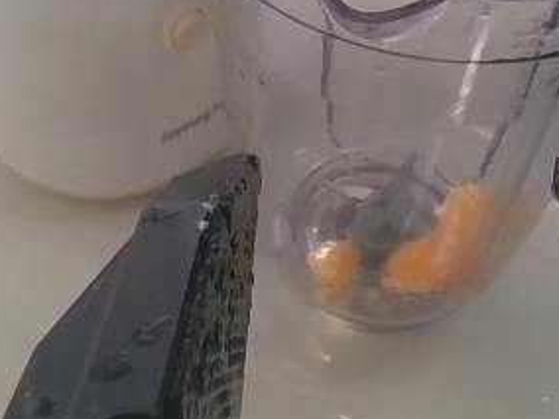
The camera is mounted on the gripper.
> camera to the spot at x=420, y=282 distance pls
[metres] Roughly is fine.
About 0.27 m.
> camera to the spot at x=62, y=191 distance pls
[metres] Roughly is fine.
About 0.33 m.
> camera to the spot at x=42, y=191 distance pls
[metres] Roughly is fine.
About 0.35 m.
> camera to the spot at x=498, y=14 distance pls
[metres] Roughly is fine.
About 0.15 m.
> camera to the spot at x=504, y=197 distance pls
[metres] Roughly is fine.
About 0.23 m.
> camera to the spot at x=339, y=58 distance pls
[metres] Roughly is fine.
About 0.17 m.
